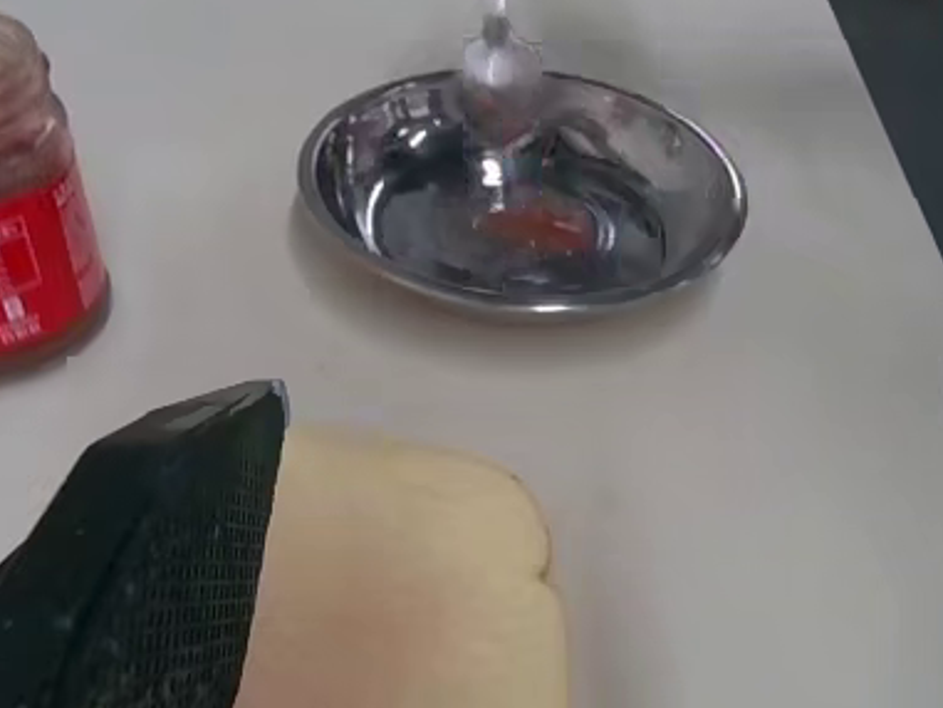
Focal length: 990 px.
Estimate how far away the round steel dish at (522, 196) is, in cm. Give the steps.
Actual size ≈ 13.2 cm
Edges: (299, 191), (742, 201)
Apparent size = sqrt((742 - 299)^2 + (201 - 191)^2) = 443 px
Depth = focal length * actual size / apparent size = 990 * 13.2 / 443 = 29.5 cm
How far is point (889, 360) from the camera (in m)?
0.28
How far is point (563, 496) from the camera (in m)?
0.23
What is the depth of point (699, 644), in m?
0.21
